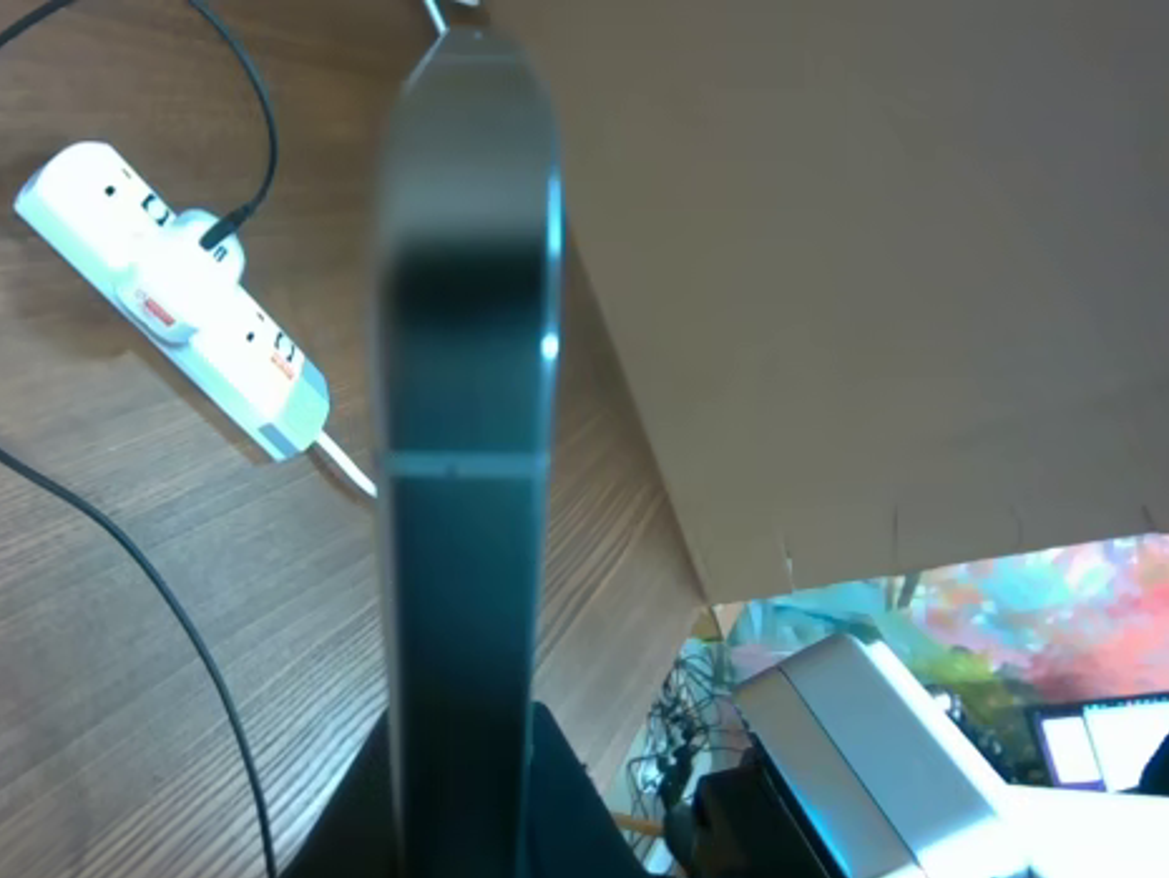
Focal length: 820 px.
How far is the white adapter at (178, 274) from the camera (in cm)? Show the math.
True size: about 20.4 cm
Edges: (56, 157), (326, 417)
Size in pixels = sqrt((326 - 56)^2 + (417 - 157)^2) = 375 px
Depth = focal length * true size / size in pixels = 820 * 20.4 / 375 = 44.6 cm
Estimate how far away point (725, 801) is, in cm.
17.4
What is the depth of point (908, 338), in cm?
78.0
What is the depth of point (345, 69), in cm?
66.9
